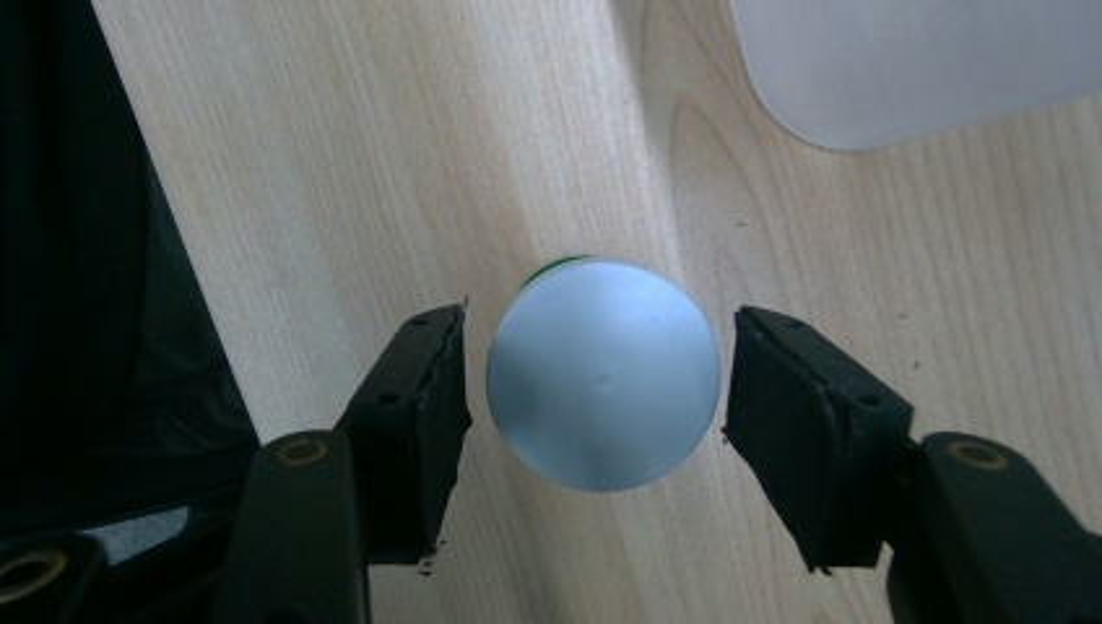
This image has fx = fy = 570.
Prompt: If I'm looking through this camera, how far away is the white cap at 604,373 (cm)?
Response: Approximately 9.4 cm.

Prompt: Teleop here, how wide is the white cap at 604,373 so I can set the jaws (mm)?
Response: It measures about 39 mm.

